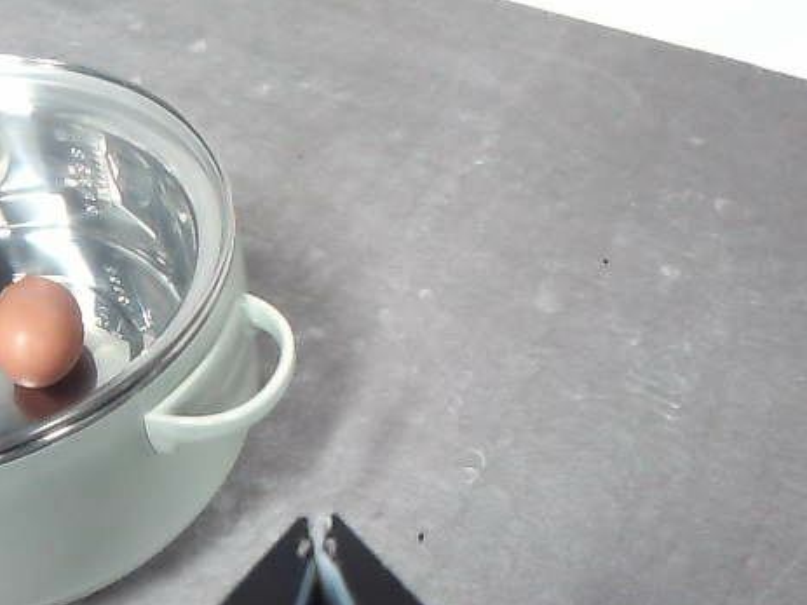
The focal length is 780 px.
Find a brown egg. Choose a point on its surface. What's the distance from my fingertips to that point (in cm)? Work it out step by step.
Where the fingertips would meet: pixel (318, 536), depth ~ 13.4 cm
Brown egg: pixel (35, 328), depth ~ 35.9 cm
Forward = object depth - fingertip depth = 35.9 - 13.4 = 22.5 cm
Right of the fingertips ~ -12.9 cm
Down from the fingertips ~ -5.1 cm
Total distance = sqrt(forward**2 + right**2 + down**2) = sqrt(22.5**2 + (-12.9)**2 + (-5.1)**2) = 26.4 cm
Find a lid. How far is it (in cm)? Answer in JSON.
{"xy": [94, 194], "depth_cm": 40.5}
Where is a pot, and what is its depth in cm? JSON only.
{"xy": [9, 508], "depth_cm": 27.5}
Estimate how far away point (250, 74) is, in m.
0.630
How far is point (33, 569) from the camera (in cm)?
30.8
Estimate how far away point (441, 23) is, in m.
0.682
